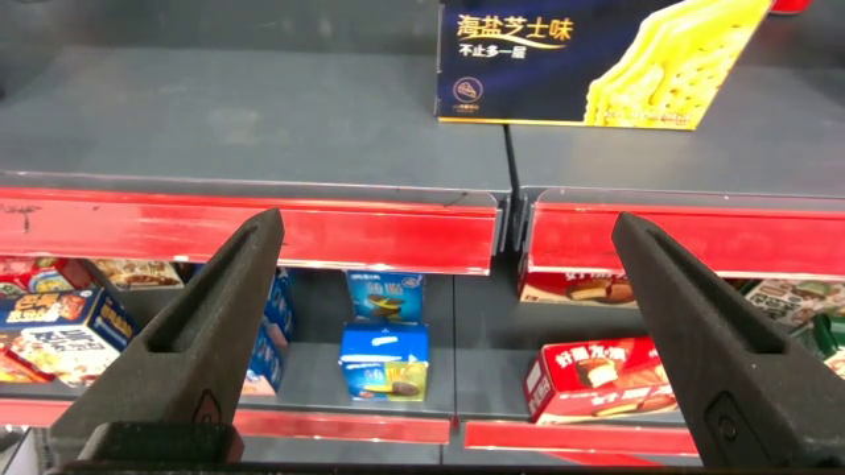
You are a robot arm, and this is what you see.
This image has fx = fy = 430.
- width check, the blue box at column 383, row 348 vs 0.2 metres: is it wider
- no
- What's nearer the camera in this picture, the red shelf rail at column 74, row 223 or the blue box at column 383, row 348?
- The red shelf rail is nearer the lens.
